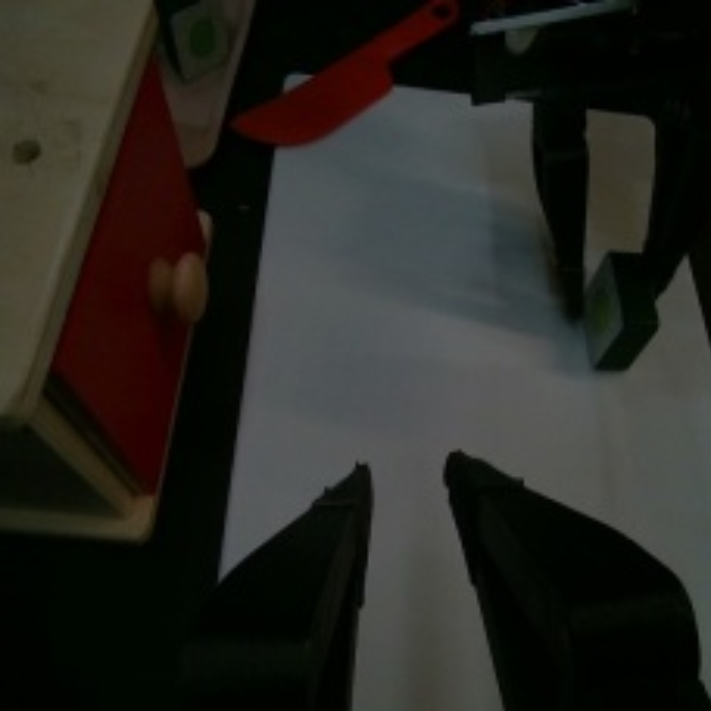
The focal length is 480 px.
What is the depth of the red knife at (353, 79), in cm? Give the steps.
Real size ≈ 3.7 cm
Edge pixels: (342, 60), (369, 106)
Size in pixels = √((369 - 342)² + (106 - 60)²) = 53 px
Distance = focal length · real size / size in pixels = 480 · 3.7 / 53 = 33.5 cm
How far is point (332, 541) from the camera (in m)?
0.097
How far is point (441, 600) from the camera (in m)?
0.230
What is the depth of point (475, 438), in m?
0.260
